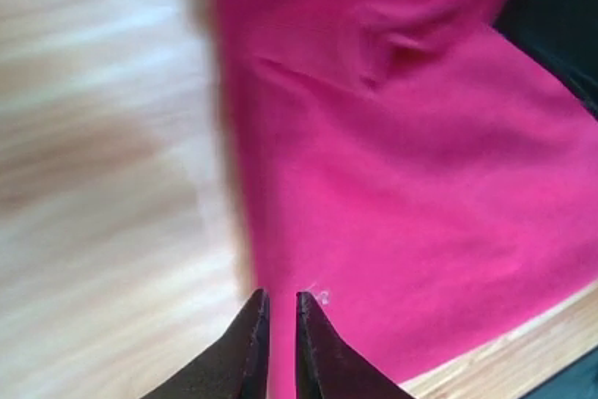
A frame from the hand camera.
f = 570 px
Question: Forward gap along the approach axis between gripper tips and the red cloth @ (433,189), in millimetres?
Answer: 58 mm.

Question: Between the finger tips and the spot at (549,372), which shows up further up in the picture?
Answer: The finger tips.

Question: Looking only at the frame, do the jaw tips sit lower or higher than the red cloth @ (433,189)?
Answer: Lower.

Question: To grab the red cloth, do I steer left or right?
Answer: Right.

